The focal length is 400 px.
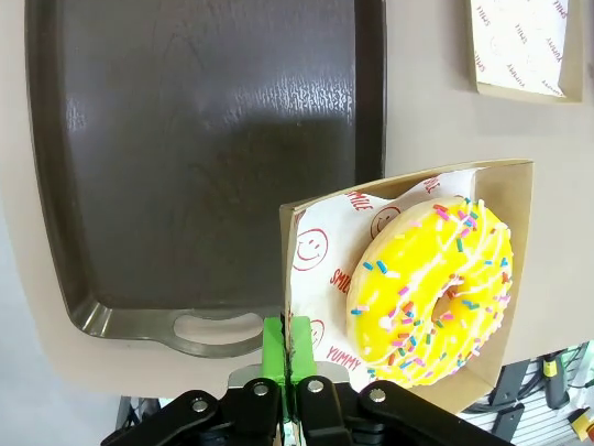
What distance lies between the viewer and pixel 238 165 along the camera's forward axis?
0.32 meters

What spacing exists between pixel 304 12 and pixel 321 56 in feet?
0.13

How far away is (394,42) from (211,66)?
0.494ft

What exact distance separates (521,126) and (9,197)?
0.50 meters

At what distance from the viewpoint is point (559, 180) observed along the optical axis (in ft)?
1.17

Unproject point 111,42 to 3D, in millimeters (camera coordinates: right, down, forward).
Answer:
(-149, -146, 275)

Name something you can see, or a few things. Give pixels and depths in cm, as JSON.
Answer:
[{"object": "yellow donut", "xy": [436, 281], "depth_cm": 16.0}, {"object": "empty-box liner", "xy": [518, 26], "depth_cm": 30.0}, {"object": "paper liner", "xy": [315, 248], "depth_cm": 15.3}]

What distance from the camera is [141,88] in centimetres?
29.1

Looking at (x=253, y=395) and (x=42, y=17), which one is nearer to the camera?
(x=253, y=395)

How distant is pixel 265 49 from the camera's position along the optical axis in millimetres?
290

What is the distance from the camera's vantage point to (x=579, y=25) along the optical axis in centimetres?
28.5

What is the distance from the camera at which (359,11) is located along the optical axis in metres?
0.28

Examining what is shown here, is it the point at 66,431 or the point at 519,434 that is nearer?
the point at 519,434

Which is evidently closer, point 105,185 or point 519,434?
point 105,185

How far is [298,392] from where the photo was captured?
0.10 meters

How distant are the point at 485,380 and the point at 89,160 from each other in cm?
34.1

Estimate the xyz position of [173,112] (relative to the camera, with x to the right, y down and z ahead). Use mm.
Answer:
(-99, -88, 300)

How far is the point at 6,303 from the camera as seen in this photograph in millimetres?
1283
